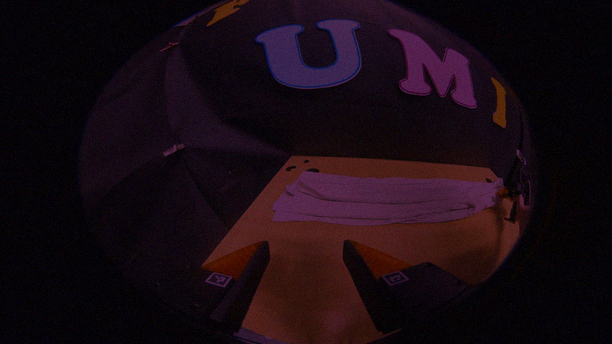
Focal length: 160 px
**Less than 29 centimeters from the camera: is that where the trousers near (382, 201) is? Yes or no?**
no

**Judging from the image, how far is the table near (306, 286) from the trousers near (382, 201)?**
32.8 centimeters

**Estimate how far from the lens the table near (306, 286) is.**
22.7 centimeters

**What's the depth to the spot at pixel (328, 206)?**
42.7 centimeters

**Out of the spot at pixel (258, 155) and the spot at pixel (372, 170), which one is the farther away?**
the spot at pixel (258, 155)

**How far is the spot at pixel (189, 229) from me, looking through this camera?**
56.6 centimeters

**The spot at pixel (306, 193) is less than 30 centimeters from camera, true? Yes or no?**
no

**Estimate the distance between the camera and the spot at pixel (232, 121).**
58.4 centimeters

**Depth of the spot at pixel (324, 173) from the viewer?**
57.8 centimeters

